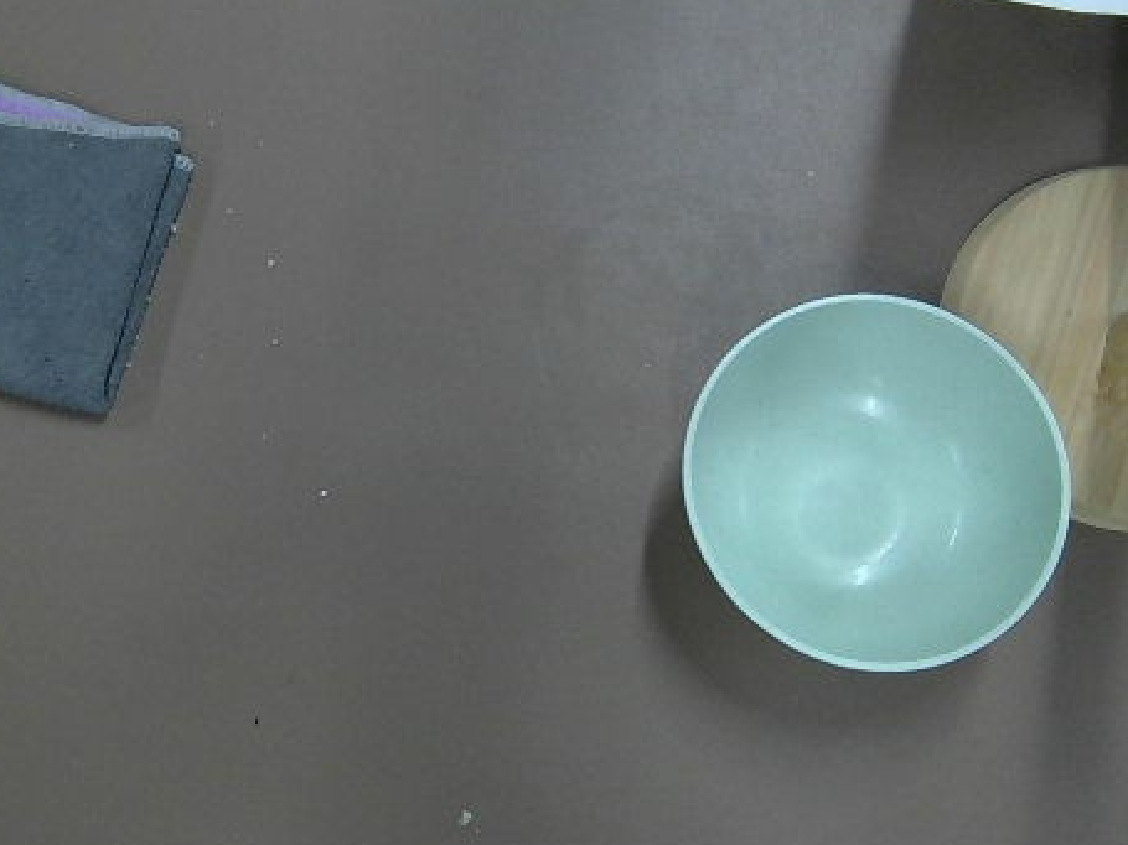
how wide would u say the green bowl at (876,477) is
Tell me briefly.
Probably around 0.133 m.
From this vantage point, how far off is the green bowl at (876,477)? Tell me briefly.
0.442 m, roughly.
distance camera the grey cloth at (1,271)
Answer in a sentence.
The grey cloth at (1,271) sits about 0.477 m away.
